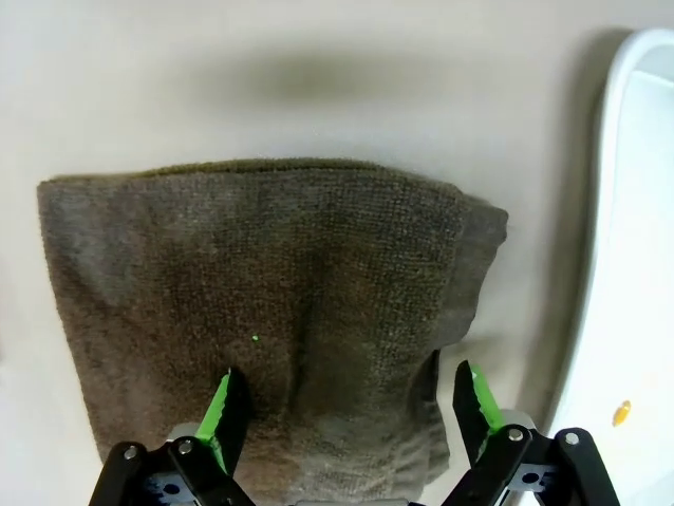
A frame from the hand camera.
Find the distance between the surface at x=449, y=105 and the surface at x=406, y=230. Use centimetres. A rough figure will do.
5 cm
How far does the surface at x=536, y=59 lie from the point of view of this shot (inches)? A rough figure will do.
5 in
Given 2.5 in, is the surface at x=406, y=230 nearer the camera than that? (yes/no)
no
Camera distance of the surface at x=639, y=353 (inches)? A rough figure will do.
6 in
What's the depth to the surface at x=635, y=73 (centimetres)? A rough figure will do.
11 cm
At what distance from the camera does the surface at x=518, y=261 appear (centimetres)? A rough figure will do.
14 cm
